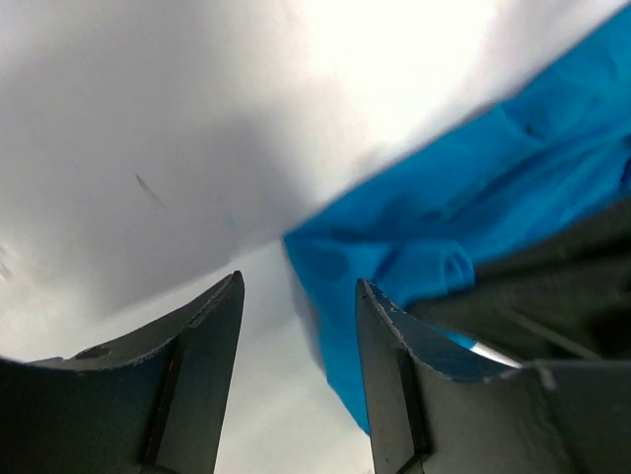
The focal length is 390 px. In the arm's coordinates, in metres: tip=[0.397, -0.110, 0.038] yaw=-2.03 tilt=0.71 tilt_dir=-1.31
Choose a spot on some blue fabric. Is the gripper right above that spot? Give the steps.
Blue fabric: at (539, 162)
Where the gripper would land: (266, 256)
Gap right in the picture ≈ 0.170 m
Gap up in the picture ≈ 0.026 m
Picture right, in the arm's axes = (cos(yaw), sin(yaw)) = (cos(-2.03), sin(-2.03)) = (-0.443, -0.896)
Picture up, in the arm's axes = (-sin(yaw), cos(yaw)) = (0.896, -0.443)
Move = gap right · picture right + gap up · picture up = 0.170 · (-0.443, -0.896) + 0.026 · (0.896, -0.443) = (-0.052, -0.164) m
Goal = tip + move = (0.397, -0.110) + (-0.052, -0.164) = (0.345, -0.274) m
Length of the move = √((-0.052)² + (-0.164)²) = 0.172 m
Lined up (within 0.02 m)? 0.172 ≥ 0.02, so no
